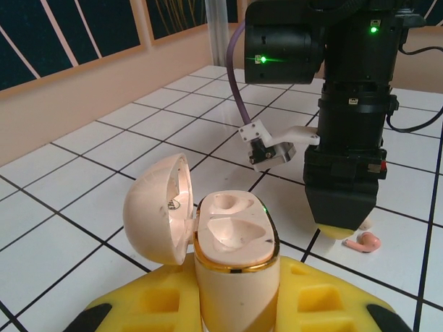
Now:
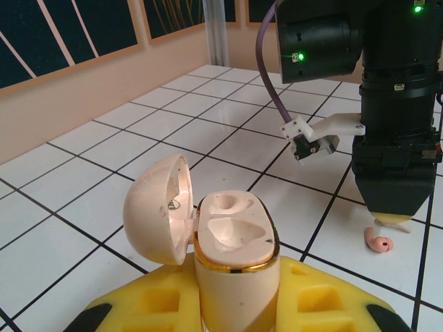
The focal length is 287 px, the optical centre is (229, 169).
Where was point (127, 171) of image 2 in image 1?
[130, 171]
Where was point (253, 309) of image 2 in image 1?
moved
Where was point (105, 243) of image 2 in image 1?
[108, 242]
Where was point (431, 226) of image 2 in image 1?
[433, 226]
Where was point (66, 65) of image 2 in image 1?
[70, 66]
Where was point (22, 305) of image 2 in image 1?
[25, 303]
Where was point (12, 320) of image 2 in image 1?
[16, 318]
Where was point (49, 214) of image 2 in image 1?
[53, 213]
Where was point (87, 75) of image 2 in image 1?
[90, 76]
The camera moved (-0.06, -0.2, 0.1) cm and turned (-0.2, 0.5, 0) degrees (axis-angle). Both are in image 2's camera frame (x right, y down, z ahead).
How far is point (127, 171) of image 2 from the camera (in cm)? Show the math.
In image 1: (130, 171)
Lens distortion: small
Corrected for the turn = (130, 171) rotated by (0.2, -0.5, 0) degrees = (127, 170)
Parallax in y = 170 - 171 = -1 px, too small to triangulate
Depth by eye ≈ 43.3 cm
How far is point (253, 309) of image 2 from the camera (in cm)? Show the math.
In image 1: it moved, so can't triangulate
Depth by eye ≈ 6.7 cm
